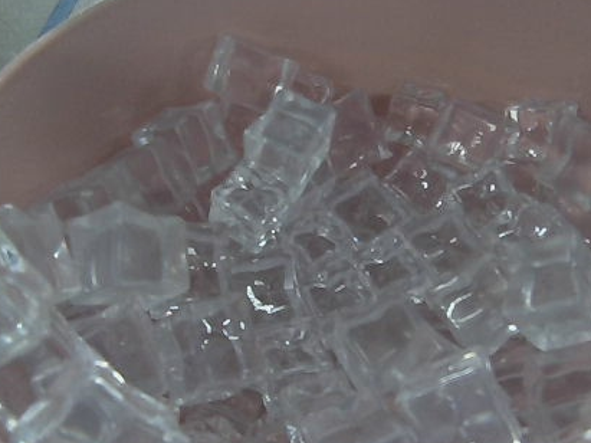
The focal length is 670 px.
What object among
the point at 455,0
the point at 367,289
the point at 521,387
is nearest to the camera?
the point at 521,387

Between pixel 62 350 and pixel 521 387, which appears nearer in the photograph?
pixel 62 350

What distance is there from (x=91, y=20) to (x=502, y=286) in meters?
0.142

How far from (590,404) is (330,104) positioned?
13.1 cm

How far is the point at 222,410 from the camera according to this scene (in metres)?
0.179

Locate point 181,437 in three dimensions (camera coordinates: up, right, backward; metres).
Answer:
(-0.041, -0.021, -0.126)

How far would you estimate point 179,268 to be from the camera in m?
0.180

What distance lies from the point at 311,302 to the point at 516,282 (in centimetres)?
5.9

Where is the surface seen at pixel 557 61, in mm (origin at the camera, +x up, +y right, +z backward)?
(51, 84, -211)

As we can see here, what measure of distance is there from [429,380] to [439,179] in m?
0.086

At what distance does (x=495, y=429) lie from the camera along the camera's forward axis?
149 millimetres

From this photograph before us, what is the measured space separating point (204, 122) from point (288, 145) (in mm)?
32

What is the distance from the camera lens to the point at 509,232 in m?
0.197

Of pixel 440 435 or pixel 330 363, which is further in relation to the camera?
pixel 330 363

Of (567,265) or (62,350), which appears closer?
(62,350)

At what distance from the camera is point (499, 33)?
0.219 meters

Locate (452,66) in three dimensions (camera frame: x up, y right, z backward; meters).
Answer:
(0.054, 0.055, -0.233)

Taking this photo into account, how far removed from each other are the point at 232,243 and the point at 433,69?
3.84 inches

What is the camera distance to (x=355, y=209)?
0.706ft

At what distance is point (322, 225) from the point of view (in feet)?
0.687

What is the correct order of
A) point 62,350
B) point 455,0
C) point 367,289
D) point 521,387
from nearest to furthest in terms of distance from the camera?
point 62,350
point 521,387
point 367,289
point 455,0

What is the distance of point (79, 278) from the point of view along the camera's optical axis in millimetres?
168

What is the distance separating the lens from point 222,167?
0.221 m
